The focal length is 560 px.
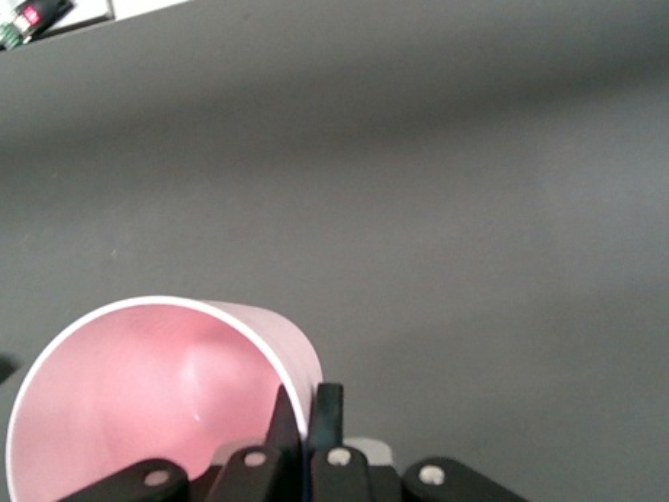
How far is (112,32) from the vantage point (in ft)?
1.934

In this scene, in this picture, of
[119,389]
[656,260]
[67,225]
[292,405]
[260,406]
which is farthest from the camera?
[67,225]

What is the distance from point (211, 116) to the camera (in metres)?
0.582

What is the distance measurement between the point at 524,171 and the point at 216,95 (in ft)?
1.060

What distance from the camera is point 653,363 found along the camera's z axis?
54.4cm

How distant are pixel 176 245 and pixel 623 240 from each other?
0.450 metres

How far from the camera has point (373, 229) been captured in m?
0.568

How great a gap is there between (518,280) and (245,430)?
0.399 metres

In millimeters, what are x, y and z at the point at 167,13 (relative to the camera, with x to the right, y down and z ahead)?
(-177, -251, 582)

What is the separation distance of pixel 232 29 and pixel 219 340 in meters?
0.447

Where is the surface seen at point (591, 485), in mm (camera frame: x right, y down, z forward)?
(251, 229, 554)

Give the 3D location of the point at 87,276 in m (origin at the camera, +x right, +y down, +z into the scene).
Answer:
(-0.265, 0.027, 0.603)

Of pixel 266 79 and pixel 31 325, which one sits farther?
pixel 31 325

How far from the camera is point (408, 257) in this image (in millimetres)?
565

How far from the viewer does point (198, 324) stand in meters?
0.214

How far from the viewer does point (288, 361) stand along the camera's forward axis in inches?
5.96

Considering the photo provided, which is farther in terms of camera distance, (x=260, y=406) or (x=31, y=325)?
(x=31, y=325)

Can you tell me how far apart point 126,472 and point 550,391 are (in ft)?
1.695

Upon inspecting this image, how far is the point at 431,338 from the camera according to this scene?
566 mm

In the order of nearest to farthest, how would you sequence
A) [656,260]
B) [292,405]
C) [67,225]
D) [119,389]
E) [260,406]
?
1. [292,405]
2. [119,389]
3. [260,406]
4. [656,260]
5. [67,225]

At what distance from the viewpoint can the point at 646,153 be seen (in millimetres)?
537

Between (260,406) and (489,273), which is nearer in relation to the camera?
(260,406)

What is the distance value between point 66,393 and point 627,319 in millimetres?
526
